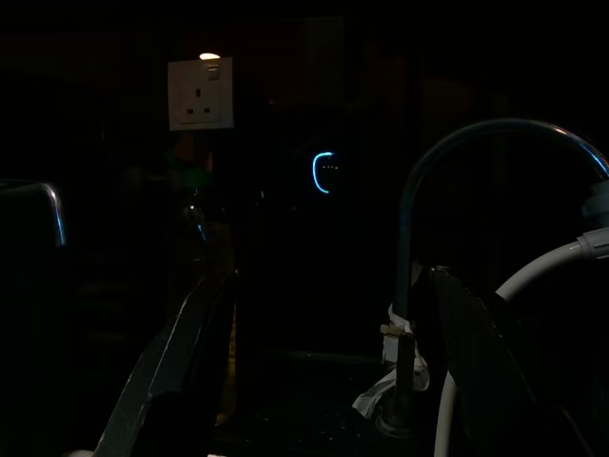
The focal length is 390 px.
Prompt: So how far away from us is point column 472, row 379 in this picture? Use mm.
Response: ~86 millimeters

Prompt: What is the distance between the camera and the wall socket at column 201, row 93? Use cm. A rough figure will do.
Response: ~45 centimeters

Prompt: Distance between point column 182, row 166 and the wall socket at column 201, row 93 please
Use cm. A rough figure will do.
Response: ~11 centimeters

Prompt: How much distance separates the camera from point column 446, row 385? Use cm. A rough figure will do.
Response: ~31 centimeters

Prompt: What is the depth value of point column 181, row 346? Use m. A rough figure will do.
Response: ~0.07 meters

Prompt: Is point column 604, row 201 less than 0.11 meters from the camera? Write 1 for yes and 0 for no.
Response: 0

